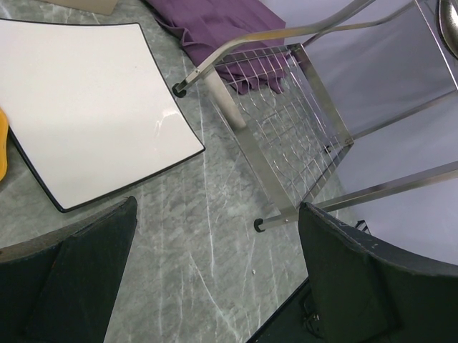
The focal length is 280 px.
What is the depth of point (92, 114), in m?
0.33
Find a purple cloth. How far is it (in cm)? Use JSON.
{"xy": [204, 24], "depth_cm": 49.4}
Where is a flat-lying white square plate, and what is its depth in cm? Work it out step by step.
Position in the image: (97, 123)
Endpoints: (45, 23), (130, 184)
Apparent size = sqrt((130 - 45)^2 + (184 - 23)^2) = 182 px
Physical size ≈ 21.1 cm
Depth = focal length * physical size / apparent size = 280 * 21.1 / 182 = 32.5 cm
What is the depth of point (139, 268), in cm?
32.2
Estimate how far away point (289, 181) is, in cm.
58.3
